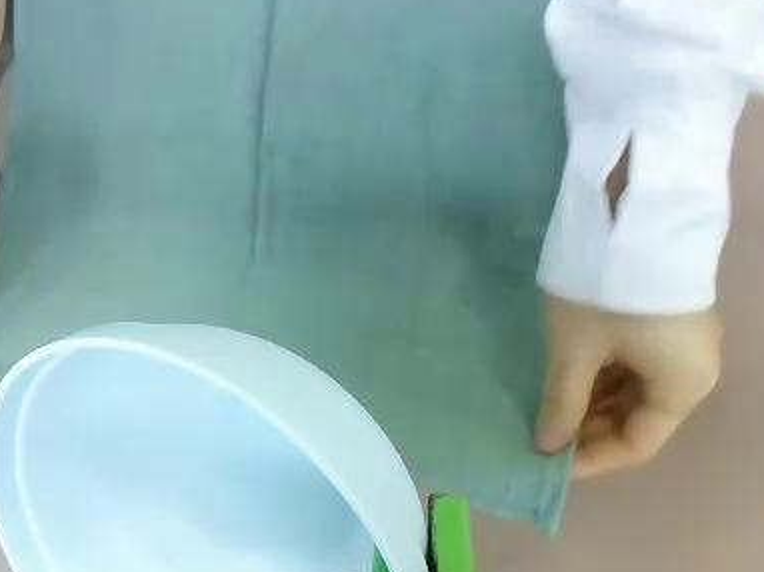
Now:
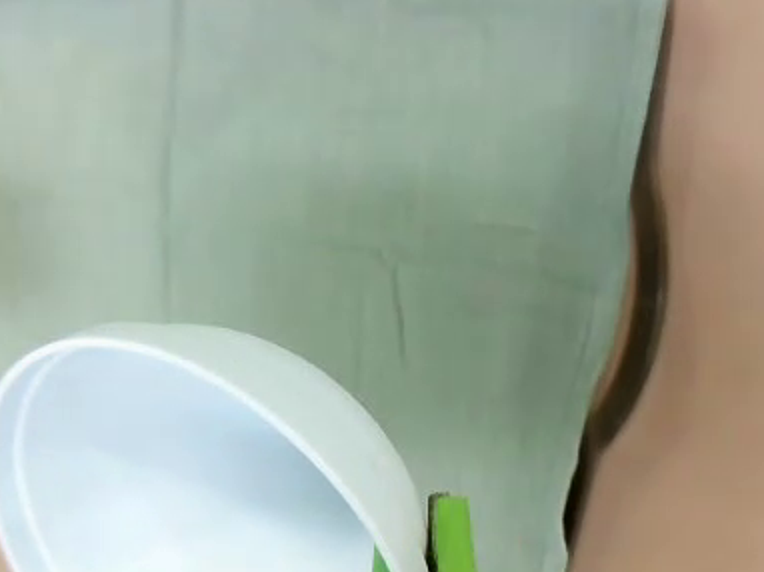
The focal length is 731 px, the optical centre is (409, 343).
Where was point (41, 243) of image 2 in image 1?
[145, 146]
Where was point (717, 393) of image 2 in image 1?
hidden
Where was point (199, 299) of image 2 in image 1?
[287, 177]
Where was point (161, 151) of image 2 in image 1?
[257, 64]
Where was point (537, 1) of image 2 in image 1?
out of view
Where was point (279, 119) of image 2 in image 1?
[355, 34]
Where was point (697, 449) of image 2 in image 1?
hidden
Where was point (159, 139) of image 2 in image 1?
[256, 55]
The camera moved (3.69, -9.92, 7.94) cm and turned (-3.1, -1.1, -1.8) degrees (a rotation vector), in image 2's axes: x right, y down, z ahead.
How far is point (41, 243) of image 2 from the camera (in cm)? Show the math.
Same point in image 1: (145, 146)
Lens distortion: too large to triangulate
Depth by eye ~ 34.1 cm
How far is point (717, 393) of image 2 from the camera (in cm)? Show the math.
Same point in image 1: hidden, so can't triangulate
Depth by eye ~ 28.3 cm
